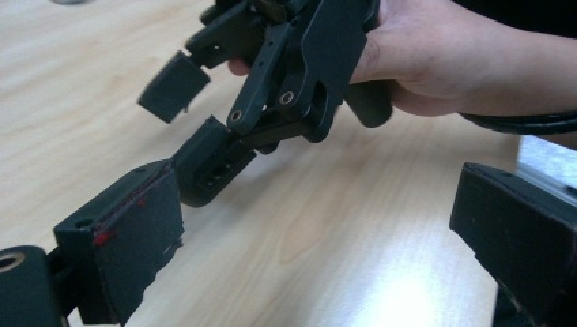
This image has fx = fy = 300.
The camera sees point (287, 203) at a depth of 213 millimetres.
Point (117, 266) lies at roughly 58 millimetres from the camera.
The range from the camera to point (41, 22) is 314 millimetres.
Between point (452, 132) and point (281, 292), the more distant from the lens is point (452, 132).
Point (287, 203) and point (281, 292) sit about 61 millimetres from each other.
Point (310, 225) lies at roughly 205 millimetres from the camera.
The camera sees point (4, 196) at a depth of 191 millimetres.
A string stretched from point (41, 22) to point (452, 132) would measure 441 millimetres.
